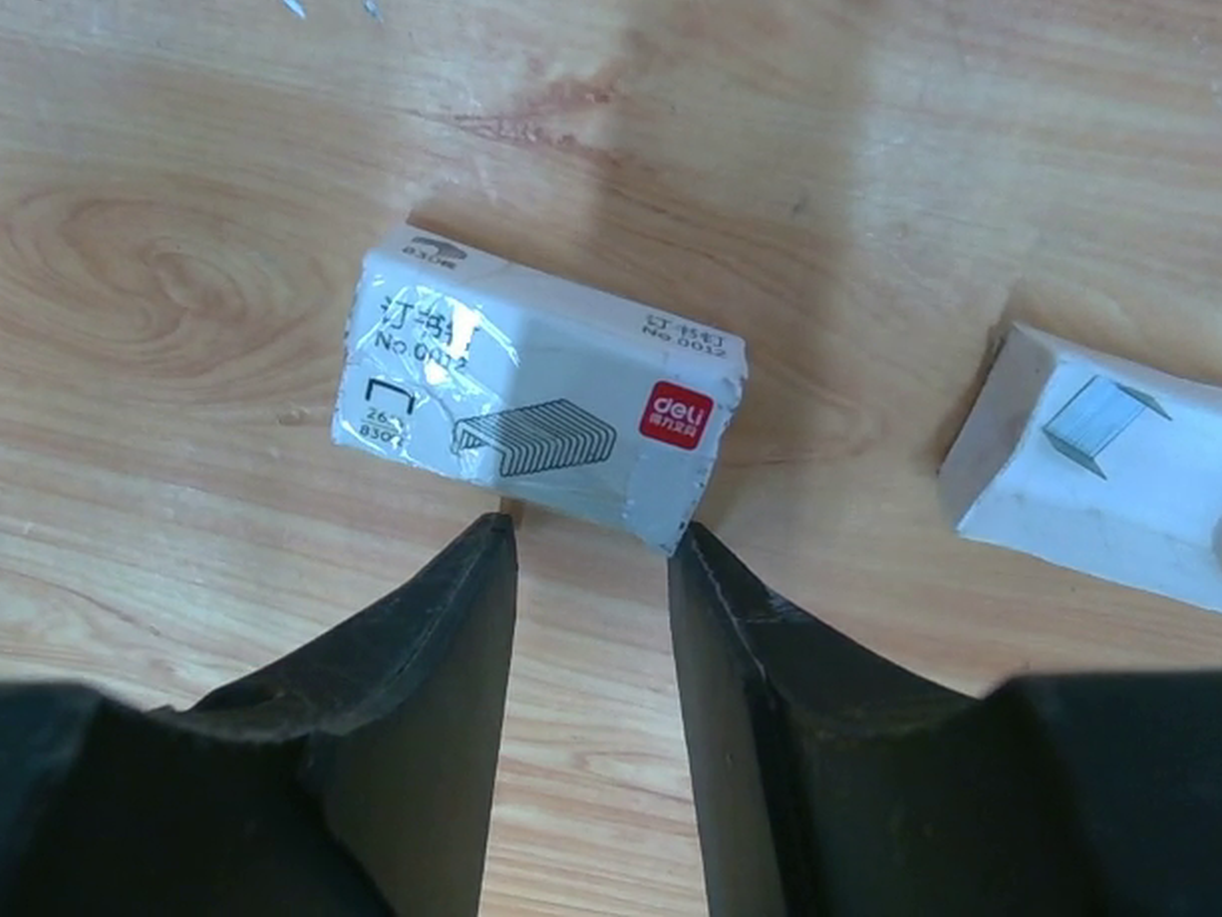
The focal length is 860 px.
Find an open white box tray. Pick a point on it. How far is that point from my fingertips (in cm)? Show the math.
Where the fingertips would meet: pixel (567, 538), depth: about 14.9 cm
Open white box tray: pixel (1171, 475), depth: about 13.1 cm
Ahead = object depth - fingertip depth = 13.1 - 14.9 = -1.8 cm
Right of the fingertips: about 9.4 cm
Down from the fingertips: about -1.2 cm
Distance = sqrt(ahead^2 + right^2 + down^2) = sqrt((-1.8)^2 + 9.4^2 + (-1.2)^2) = 9.6 cm
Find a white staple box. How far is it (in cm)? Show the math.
Pixel: (547, 415)
Edge pixels: (348, 325), (718, 449)
Span in pixels = sqrt((718 - 348)^2 + (449 - 325)^2) = 390 px
True span: about 5.3 cm
Depth = focal length * true span / span in pixels = 860 * 5.3 / 390 = 11.7 cm
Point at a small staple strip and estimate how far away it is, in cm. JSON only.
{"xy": [1097, 423], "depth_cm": 12.9}
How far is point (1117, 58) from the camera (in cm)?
10.6
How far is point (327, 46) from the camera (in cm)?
11.6
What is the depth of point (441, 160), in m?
0.122
